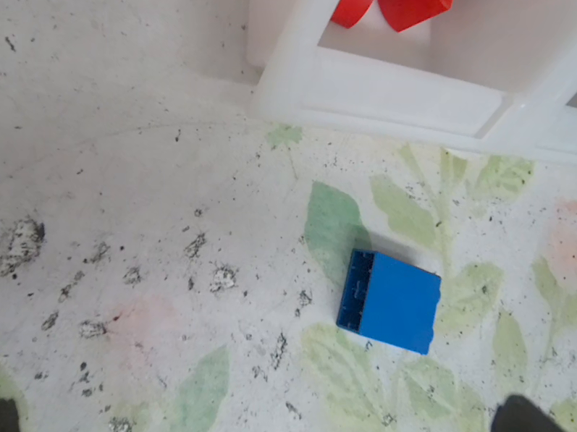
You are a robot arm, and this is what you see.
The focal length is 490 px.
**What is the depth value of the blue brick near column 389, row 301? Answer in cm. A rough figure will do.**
I'd say 19 cm.

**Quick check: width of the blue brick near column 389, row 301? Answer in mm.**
Around 39 mm, I'd say.

